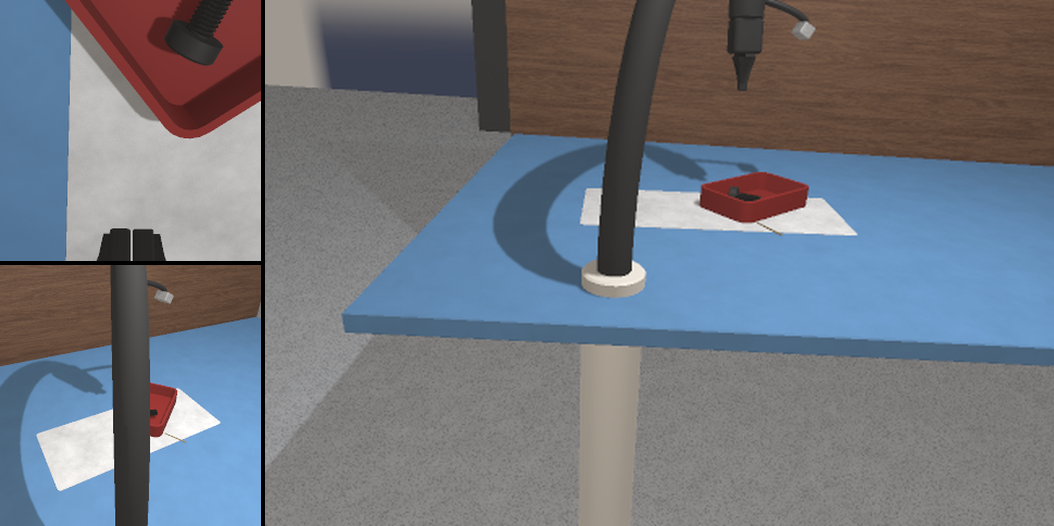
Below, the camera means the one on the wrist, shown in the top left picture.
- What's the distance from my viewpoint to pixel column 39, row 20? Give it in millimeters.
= 319
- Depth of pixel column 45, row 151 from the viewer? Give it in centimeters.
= 37.5
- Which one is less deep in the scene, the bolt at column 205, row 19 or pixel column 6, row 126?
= bolt at column 205, row 19
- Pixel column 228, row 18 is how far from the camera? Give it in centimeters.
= 33.0
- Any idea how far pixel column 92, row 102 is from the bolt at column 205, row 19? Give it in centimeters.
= 10.8
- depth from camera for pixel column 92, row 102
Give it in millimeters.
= 356
